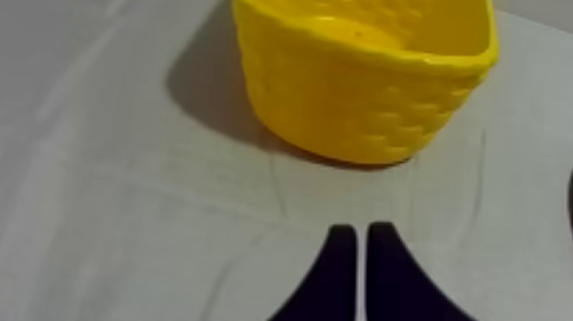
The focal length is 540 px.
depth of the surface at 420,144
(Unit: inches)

15.4

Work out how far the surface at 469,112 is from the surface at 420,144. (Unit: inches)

4.8

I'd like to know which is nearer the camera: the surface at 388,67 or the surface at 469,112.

surface at 388,67

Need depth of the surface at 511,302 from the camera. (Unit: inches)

13.2

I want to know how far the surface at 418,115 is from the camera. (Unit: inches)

13.9

